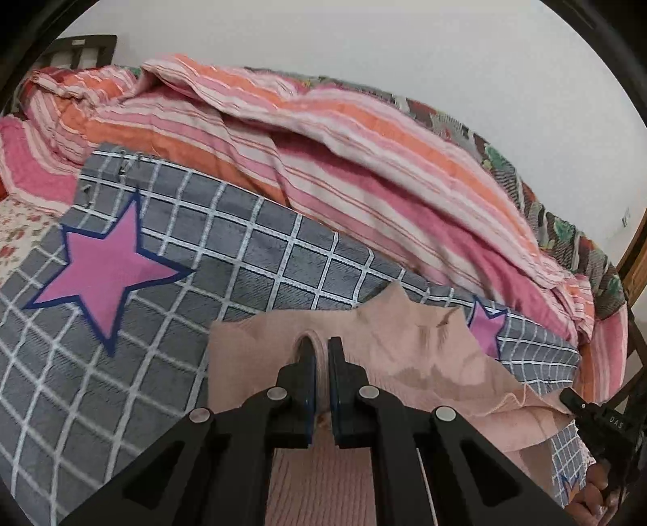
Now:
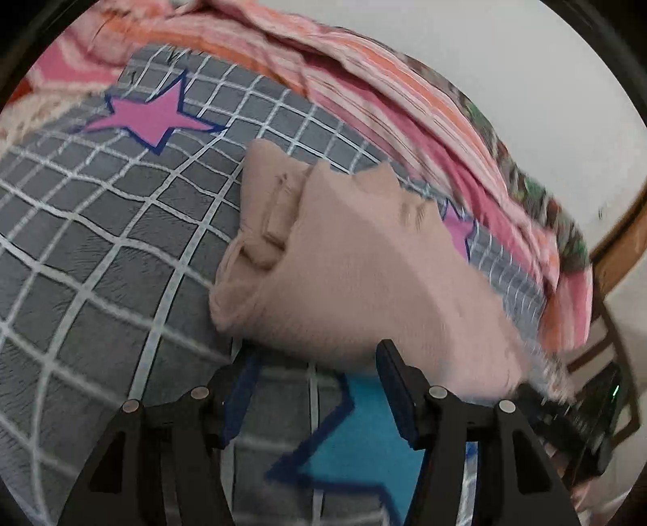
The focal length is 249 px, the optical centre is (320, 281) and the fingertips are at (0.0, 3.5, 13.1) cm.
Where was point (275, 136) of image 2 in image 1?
[253, 274]
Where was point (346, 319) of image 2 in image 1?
out of view
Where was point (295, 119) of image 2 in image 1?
[275, 245]
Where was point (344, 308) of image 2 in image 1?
out of view
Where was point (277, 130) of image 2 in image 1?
[254, 265]
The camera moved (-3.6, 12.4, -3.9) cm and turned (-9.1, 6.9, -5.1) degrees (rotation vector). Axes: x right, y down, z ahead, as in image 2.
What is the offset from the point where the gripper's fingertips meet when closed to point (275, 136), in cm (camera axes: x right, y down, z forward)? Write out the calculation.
Match in image 1: (253, 274)
Lens distortion: too large to triangulate
Depth ≈ 25.9 cm
Right of the camera ≈ -5.4 cm
Down from the camera ≈ -17.4 cm
From the fingertips = (right, down, depth) - fingertips = (-5.4, -17.4, 25.9) - (0.0, 3.5, 13.1) = (-5.4, -20.9, 12.8) cm
Is that point where the fingertips would close? no
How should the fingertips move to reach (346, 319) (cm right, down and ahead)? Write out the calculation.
Match in image 1: out of view, so can't triangulate
Depth ≈ 11.9 cm
Right of the camera = (x - centre x) * depth / focal length = (346 - 320) * 11.9 / 249 = 1.2 cm
Down from the camera = (y - centre y) * depth / focal length = (319 - 281) * 11.9 / 249 = 1.8 cm
From the fingertips = (right, down, depth) - fingertips = (1.2, 1.8, 11.9) - (0.0, 3.5, 13.1) = (1.2, -1.7, -1.2) cm
Is that point where the fingertips would close? no
